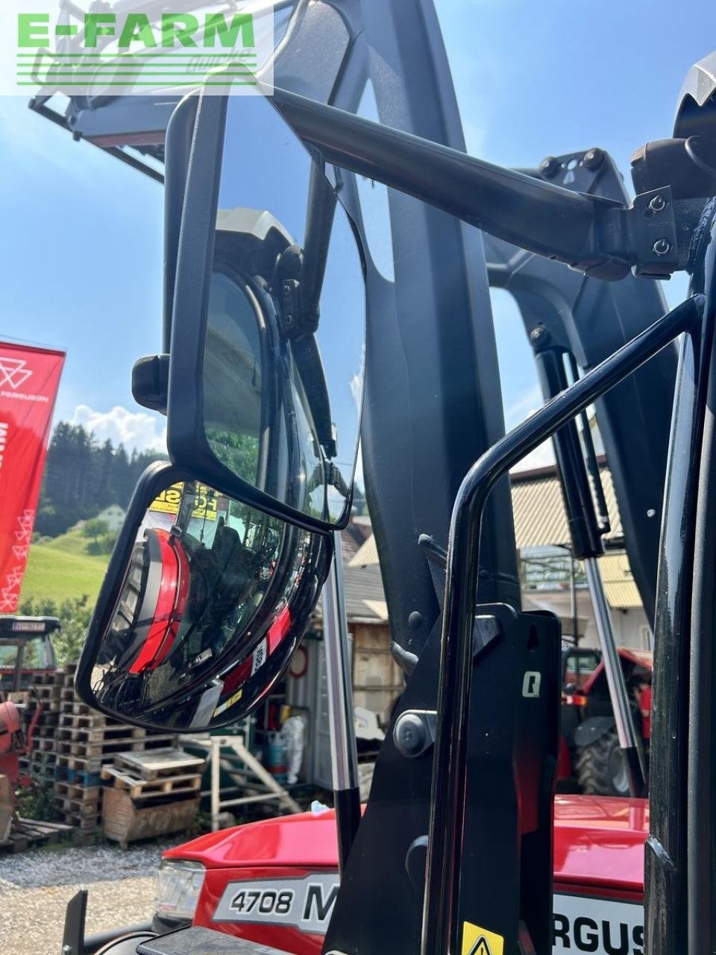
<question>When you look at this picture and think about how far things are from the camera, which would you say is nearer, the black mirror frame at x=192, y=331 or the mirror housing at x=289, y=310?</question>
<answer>black mirror frame</answer>
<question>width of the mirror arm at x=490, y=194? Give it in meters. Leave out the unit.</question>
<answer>0.054</answer>
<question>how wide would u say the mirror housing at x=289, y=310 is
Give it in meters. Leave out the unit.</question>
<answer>0.173</answer>
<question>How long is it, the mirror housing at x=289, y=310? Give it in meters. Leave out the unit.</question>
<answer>0.380</answer>
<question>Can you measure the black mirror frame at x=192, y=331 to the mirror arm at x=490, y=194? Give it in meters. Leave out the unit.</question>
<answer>0.308</answer>
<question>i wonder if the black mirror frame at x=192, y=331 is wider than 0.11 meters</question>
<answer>Yes</answer>
